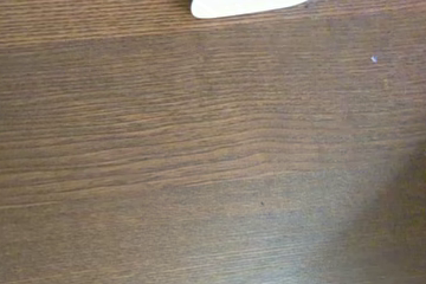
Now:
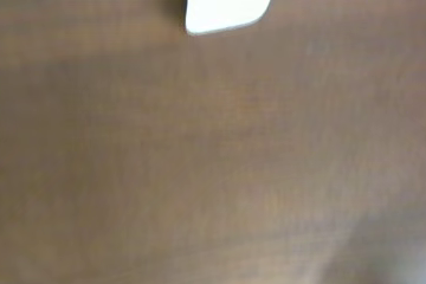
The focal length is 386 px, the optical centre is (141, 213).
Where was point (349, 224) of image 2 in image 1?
out of view
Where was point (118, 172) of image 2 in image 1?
[73, 239]
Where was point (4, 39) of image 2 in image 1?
out of view
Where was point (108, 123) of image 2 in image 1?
[58, 164]
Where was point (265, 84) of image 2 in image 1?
[301, 113]
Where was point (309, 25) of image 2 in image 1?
[378, 20]
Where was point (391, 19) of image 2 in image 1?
out of view
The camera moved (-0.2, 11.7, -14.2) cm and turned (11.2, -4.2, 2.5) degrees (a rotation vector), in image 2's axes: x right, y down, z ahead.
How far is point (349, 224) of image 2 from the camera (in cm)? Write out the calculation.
Match in image 1: out of view, so can't triangulate
Depth by eye ~ 41.2 cm
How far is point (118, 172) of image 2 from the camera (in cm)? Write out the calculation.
Match in image 1: (73, 239)
Lens distortion: small
Corrected for the turn = (73, 239) rotated by (-11.2, 4.2, -2.5) degrees = (103, 319)
Parallax in y = 319 - 172 = 147 px
Pixels from centre = 319 - 213 = 106 px
Depth = (focal length * move down - pixels from centre * move ahead) / parallax = (386 * 11.7 - 106 * (-14.2)) / 147 = (4516.2 - (-1505.2)) / 147 = 6021.4 / 147 = 41.0 cm
